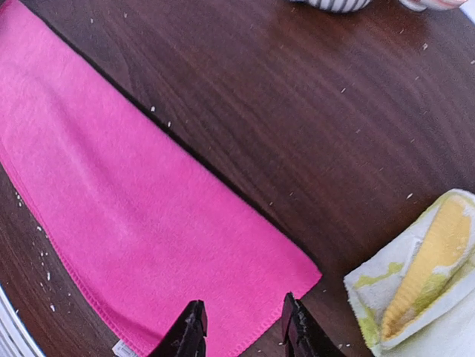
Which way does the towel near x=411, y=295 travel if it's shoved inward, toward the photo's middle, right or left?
Left
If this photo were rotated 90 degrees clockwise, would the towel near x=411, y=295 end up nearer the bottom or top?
Bottom
